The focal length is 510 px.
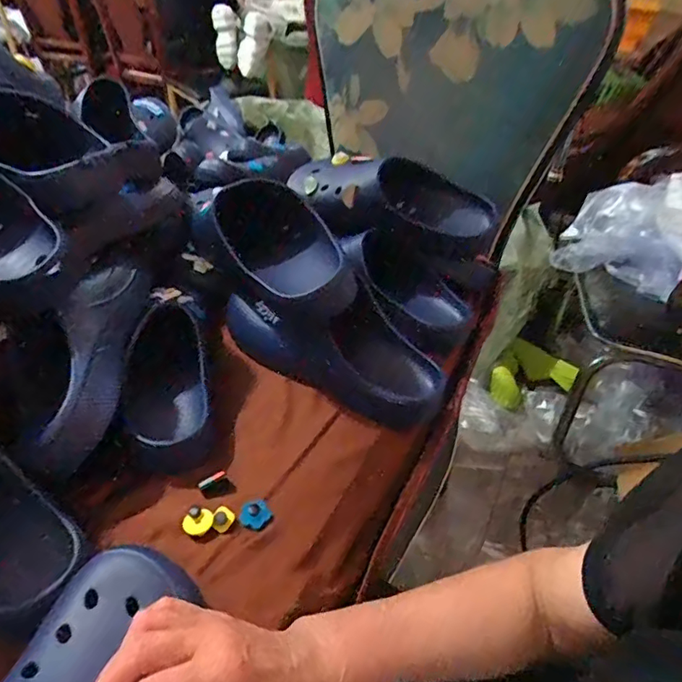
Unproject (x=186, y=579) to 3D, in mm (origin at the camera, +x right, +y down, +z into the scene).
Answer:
(-108, 167, 355)

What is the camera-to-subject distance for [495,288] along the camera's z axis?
0.717 meters

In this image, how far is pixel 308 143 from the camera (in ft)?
4.473

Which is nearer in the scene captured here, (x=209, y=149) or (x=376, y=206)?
(x=376, y=206)

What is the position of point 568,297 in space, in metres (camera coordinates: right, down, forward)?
(0.624, -0.120, 1.390)

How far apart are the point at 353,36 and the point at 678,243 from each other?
74.5cm

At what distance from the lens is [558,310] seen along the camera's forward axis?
1.426 metres

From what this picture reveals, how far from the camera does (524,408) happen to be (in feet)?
4.571

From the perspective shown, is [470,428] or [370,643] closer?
[370,643]

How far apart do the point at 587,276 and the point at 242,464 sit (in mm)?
936

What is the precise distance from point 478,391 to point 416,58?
917mm

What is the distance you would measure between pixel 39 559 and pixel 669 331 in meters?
1.022

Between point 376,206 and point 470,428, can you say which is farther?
point 470,428

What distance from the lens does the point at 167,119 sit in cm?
102.7

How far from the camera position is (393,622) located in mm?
358

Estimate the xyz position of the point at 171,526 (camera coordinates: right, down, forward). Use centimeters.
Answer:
(-14.2, 15.5, 42.3)

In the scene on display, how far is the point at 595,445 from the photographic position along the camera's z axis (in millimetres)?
1340

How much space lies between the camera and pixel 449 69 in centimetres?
74.2

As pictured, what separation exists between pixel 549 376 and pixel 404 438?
40.90 inches

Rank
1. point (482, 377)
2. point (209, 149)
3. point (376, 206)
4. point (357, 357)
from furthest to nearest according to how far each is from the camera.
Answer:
point (482, 377)
point (209, 149)
point (376, 206)
point (357, 357)

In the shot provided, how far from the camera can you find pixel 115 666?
0.272m

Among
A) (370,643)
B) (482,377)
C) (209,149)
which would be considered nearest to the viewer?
(370,643)

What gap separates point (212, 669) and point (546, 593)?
9.11 inches
